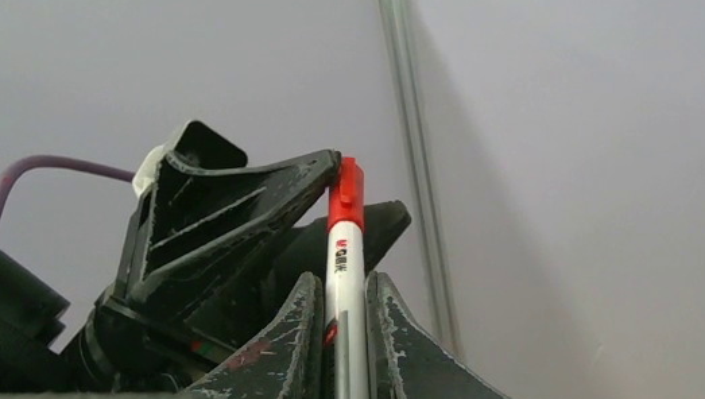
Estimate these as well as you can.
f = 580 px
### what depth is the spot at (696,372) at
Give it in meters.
~0.689 meters

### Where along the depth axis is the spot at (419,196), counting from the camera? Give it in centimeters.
~96.0 centimeters

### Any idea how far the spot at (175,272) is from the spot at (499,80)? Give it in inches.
~28.3 inches

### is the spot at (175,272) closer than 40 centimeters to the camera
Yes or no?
Yes

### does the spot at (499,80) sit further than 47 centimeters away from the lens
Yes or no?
Yes

